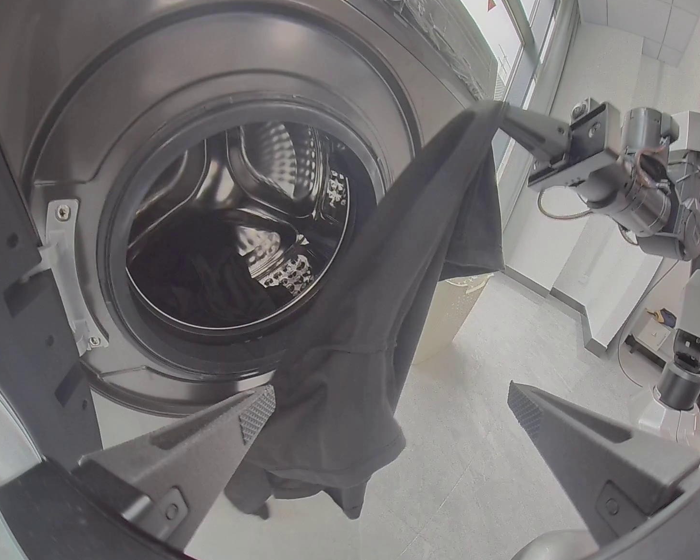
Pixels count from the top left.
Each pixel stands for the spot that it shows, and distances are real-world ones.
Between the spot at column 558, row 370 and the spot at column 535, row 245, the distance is 142 cm.
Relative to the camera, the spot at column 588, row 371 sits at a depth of 102 cm.
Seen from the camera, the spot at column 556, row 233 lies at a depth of 178 cm.
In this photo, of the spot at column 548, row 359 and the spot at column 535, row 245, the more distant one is the spot at column 535, row 245.
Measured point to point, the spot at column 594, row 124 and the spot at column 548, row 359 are 139 cm apart.
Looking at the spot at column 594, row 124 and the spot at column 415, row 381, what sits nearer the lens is the spot at column 594, row 124.
